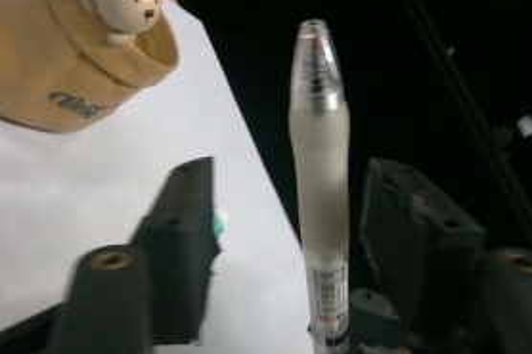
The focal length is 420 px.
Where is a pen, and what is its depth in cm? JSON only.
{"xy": [318, 108], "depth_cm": 7.7}
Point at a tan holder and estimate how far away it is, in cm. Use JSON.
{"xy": [44, 73], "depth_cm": 18.7}
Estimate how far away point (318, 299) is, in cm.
11.3
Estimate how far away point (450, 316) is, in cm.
7.9
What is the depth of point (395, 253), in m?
0.088
